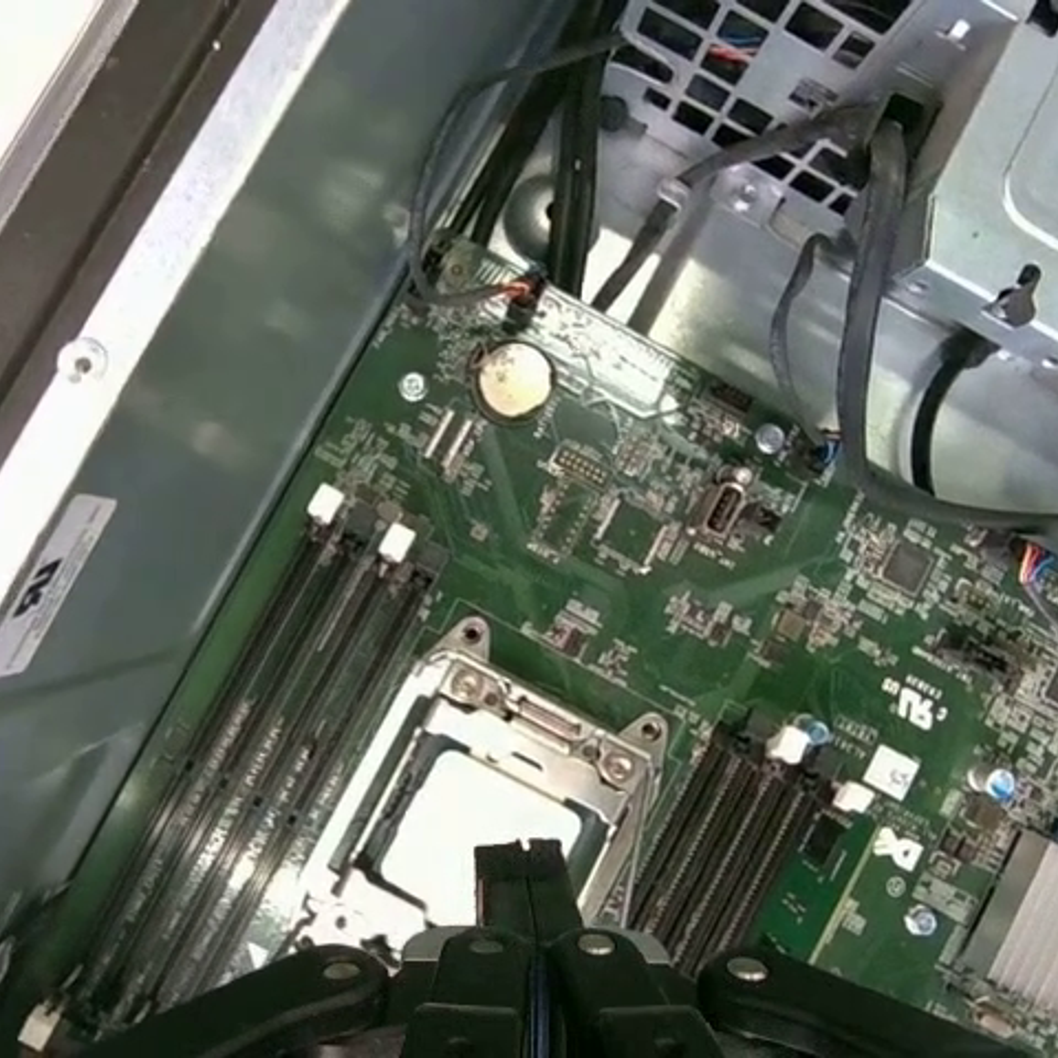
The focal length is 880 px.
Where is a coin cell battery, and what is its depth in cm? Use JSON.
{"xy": [510, 382], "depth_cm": 23.6}
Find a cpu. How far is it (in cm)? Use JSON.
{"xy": [435, 823], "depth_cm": 22.7}
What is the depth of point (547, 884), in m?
0.131
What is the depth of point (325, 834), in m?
0.233
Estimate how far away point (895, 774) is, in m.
0.242
